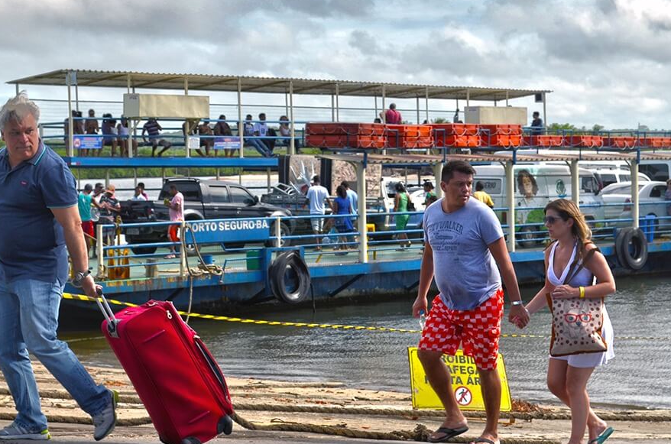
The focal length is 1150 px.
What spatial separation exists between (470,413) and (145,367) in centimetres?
367

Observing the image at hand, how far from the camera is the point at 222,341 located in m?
18.0

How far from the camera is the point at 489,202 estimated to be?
22.0 meters

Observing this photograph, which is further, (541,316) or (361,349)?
(541,316)

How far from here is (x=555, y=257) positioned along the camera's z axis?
258 inches

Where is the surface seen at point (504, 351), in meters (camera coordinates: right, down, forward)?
(2.30, 1.76, 15.70)

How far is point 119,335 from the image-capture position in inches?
221

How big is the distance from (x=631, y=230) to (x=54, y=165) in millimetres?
24389

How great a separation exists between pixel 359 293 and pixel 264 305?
237 centimetres

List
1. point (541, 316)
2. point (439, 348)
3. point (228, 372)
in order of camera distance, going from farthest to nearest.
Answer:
point (541, 316) → point (228, 372) → point (439, 348)

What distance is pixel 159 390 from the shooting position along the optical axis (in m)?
5.64

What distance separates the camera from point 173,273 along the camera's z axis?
20.6 m

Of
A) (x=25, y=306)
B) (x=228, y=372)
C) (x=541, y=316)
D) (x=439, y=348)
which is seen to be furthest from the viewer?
(x=541, y=316)

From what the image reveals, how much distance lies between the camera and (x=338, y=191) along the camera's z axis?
83.0 ft

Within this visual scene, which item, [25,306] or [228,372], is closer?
[25,306]

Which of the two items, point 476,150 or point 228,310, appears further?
point 476,150

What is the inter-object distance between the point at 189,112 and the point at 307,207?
5967 millimetres

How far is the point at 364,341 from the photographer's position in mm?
17618

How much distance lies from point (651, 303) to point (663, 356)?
27.1 feet

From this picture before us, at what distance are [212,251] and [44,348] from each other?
1846 centimetres

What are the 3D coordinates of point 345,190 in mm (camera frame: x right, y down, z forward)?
(225, -686, 25163)

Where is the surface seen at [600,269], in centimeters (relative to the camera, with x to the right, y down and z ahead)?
(146, 26, 639)

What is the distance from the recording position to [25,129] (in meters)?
5.61
